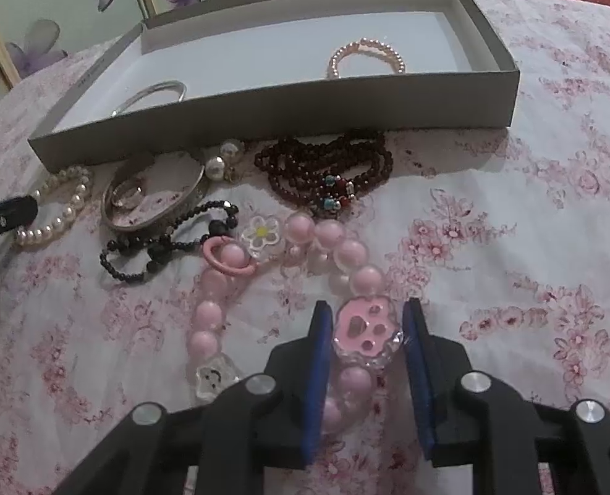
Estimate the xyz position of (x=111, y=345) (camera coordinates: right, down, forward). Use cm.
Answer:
(-8.6, 4.3, 14.8)

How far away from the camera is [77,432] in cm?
12.6

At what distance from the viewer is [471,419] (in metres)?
0.067

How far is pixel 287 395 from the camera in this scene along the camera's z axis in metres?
0.080

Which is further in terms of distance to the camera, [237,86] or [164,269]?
[237,86]

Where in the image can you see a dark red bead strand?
(325,170)

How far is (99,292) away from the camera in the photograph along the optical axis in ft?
0.545

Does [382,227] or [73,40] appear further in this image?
[73,40]

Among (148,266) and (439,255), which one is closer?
(439,255)

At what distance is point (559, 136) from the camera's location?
16.1 centimetres

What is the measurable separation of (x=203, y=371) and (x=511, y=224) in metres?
0.133

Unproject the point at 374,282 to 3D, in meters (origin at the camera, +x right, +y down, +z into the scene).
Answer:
(0.025, 0.013, 0.136)

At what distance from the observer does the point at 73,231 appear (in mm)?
199

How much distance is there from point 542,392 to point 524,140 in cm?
12.8

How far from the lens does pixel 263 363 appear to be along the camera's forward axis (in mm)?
130

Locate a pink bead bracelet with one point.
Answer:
(220, 274)

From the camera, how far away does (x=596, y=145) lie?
15.2cm

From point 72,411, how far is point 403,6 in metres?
0.376

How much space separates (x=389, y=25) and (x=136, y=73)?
0.789 ft
